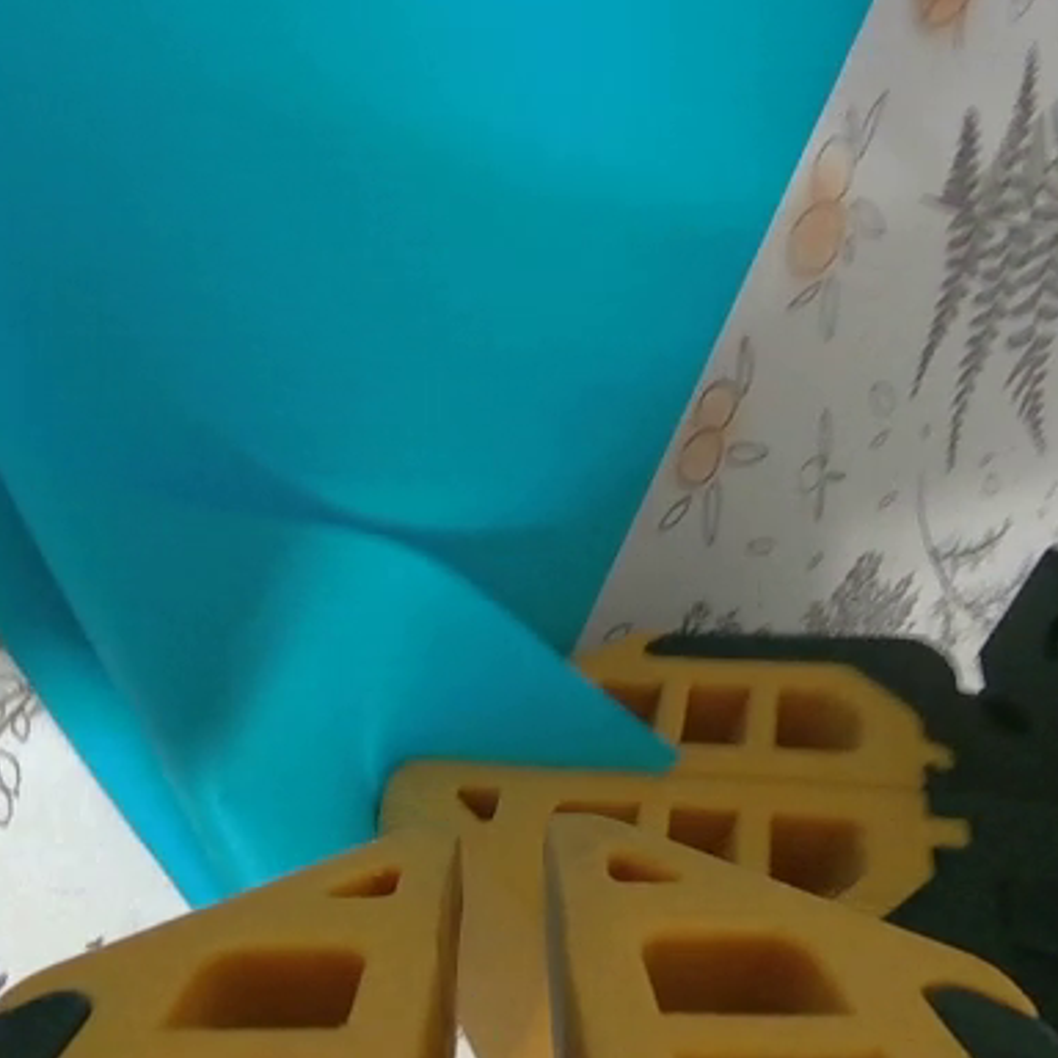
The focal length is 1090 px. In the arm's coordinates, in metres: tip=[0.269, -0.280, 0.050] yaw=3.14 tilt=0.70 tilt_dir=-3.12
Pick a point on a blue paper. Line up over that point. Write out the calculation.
Blue paper: pixel (362, 144)
Where the gripper would land: (277, 675)
Offset right in the image ≈ 0.016 m
Offset up in the image ≈ 0.056 m
Image right, in the arm's axes = (cos(yaw), sin(yaw)) = (cos(3.14), sin(3.14)) = (-1.000, 0.002)
Image up, in the arm's axes = (-sin(yaw), cos(yaw)) = (-0.002, -1.000)
Move = offset right × image right + offset up × image up = 0.016 × (-1.000, 0.002) + 0.056 × (-0.002, -1.000) = (-0.016, -0.056) m
New position = tip + move = (0.269, -0.280) + (-0.016, -0.056) = (0.253, -0.336) m
Distance to move = √((-0.016)² + (-0.056)²) = 0.058 m
Lined up before the move (within 0.02 m)? 0.058 ≥ 0.02, so no
